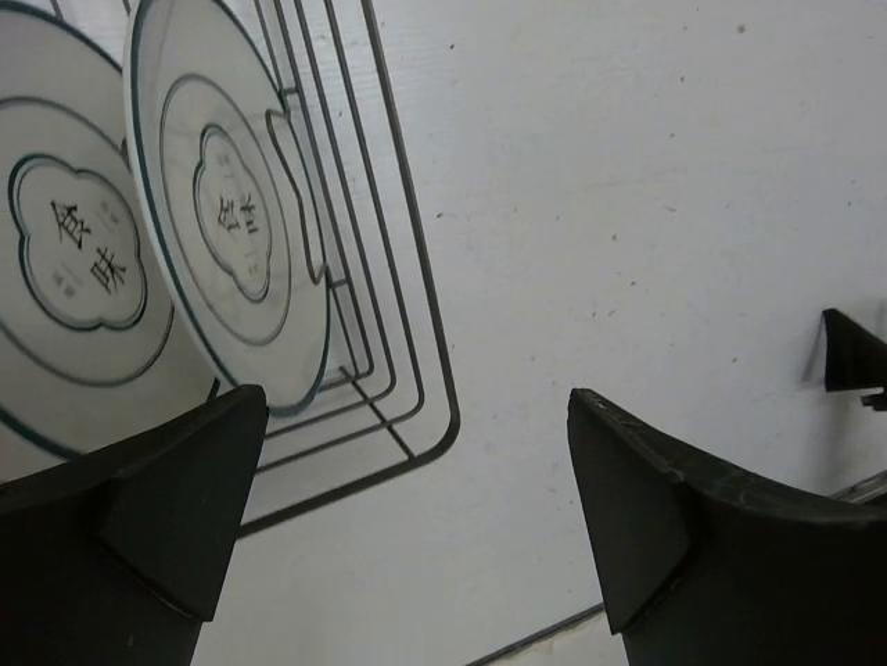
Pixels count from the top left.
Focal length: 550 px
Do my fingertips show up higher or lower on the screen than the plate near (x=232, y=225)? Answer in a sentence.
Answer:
In the image, the fingertips appear lower than the plate near (x=232, y=225).
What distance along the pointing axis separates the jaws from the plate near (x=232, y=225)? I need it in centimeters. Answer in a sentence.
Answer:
In the gripper's forward direction, the gap from the tips to the plate near (x=232, y=225) measures 10.4 centimeters.
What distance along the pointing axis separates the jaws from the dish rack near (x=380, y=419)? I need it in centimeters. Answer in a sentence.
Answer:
In the gripper's forward direction, the gap from the tips to the dish rack near (x=380, y=419) measures 11.9 centimeters.
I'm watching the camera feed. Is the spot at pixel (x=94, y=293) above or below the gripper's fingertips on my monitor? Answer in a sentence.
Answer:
The spot at pixel (x=94, y=293) appears above the gripper's fingertips in the picture.
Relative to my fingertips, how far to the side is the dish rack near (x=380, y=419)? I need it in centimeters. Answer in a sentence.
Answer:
Centering the tool tip on the dish rack near (x=380, y=419) calls for a sideways translation of 3.3 centimeters left.
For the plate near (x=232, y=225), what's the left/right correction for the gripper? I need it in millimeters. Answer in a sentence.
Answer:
The horizontal offset in the image from the tool tip to the plate near (x=232, y=225) is 83 millimeters left.
